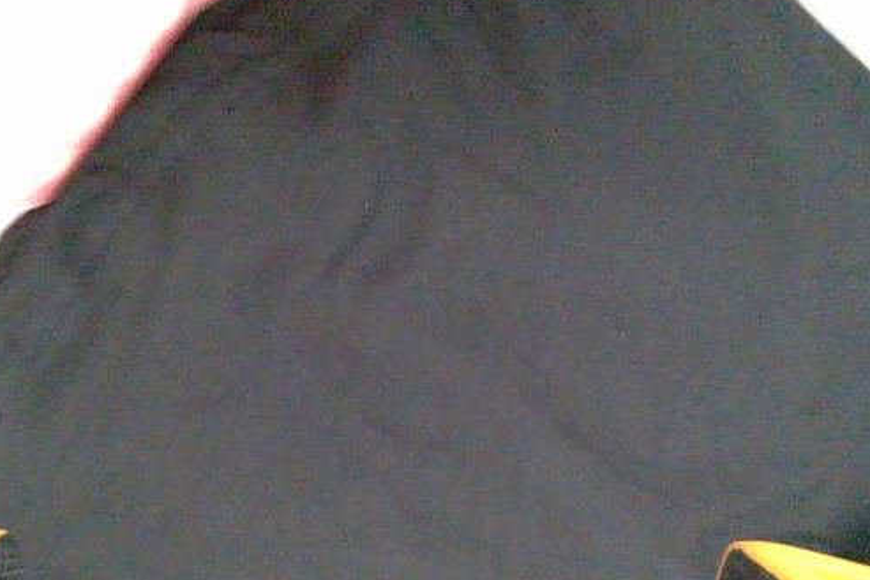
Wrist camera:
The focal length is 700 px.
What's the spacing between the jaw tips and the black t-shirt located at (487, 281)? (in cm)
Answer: 12.9
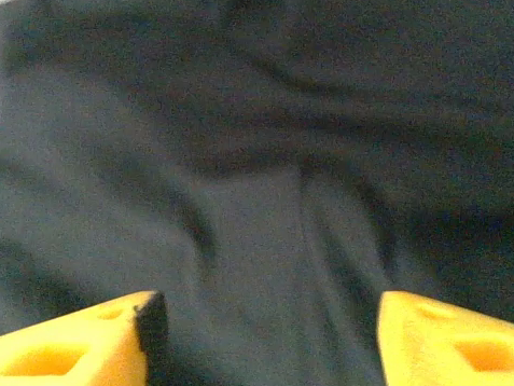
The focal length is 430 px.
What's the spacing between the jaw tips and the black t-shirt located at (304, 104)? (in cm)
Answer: 5.7
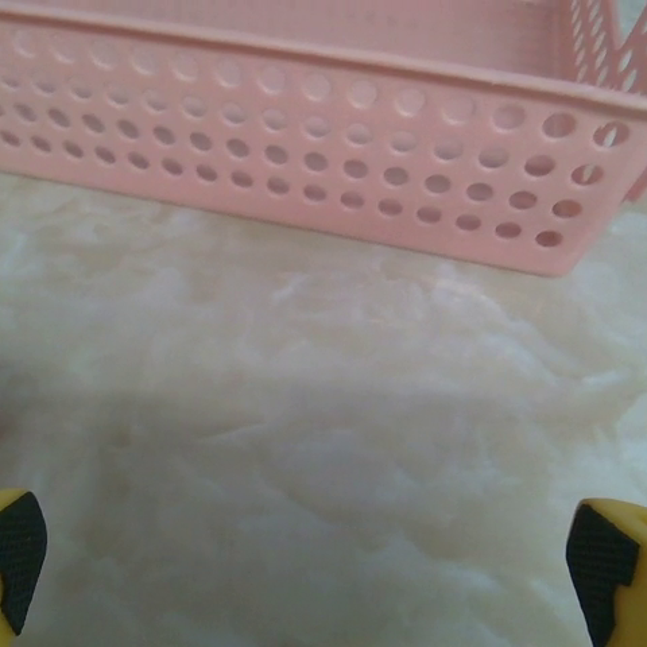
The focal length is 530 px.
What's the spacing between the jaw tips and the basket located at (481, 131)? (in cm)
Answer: 12.9
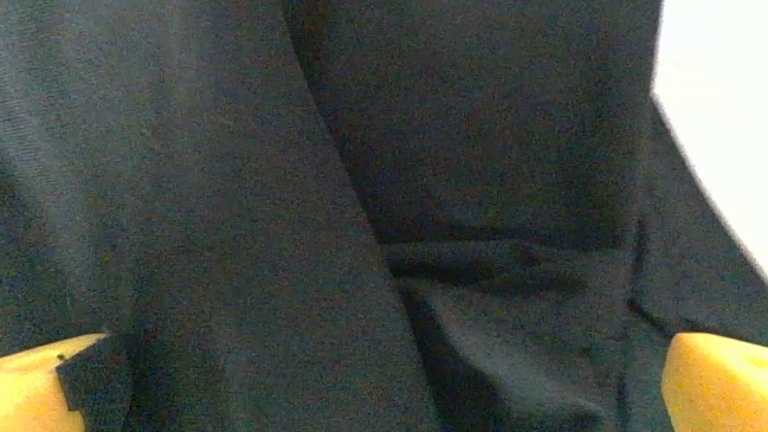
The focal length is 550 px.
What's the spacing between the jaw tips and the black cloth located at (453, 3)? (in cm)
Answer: 7.5
